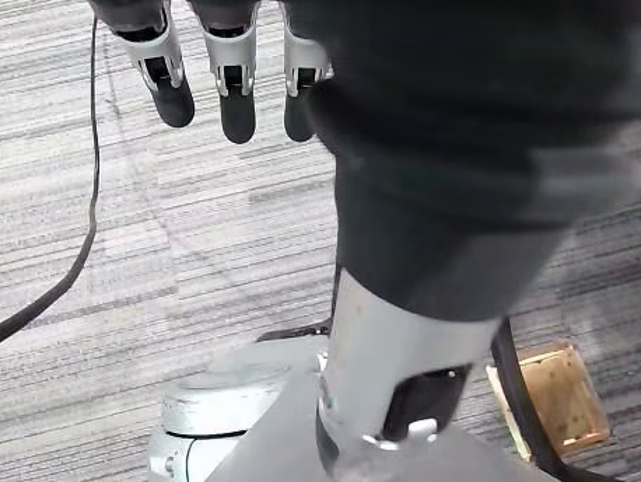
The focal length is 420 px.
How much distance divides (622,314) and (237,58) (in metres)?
0.628

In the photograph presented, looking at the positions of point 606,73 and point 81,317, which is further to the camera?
point 81,317

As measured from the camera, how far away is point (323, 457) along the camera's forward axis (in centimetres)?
11.0

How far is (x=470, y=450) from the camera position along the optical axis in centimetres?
12.5

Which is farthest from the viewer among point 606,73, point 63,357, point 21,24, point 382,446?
point 21,24

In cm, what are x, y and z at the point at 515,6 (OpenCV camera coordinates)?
(2.1, -2.5, 4.8)

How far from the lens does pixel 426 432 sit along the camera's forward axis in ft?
0.305

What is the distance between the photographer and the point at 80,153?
561mm

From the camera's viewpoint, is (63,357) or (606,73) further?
(63,357)

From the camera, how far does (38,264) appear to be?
51.3 centimetres

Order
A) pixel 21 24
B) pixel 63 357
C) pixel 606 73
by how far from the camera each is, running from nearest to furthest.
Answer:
pixel 606 73, pixel 63 357, pixel 21 24

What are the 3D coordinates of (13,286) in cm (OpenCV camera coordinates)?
(-38.9, 5.8, 50.4)

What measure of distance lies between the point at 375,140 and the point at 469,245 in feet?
0.067

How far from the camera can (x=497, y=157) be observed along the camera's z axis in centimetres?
5.6

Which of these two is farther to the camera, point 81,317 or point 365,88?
point 81,317

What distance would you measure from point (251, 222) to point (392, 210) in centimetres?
49.6

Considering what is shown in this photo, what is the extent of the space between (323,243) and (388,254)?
0.480 meters

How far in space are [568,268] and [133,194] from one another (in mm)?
596

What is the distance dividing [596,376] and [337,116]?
636 millimetres

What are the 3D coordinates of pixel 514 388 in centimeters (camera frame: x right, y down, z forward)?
(23.6, 18.1, 54.5)

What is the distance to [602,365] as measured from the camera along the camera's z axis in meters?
0.569

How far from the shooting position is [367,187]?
63 millimetres

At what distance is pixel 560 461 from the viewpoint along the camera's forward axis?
499 millimetres
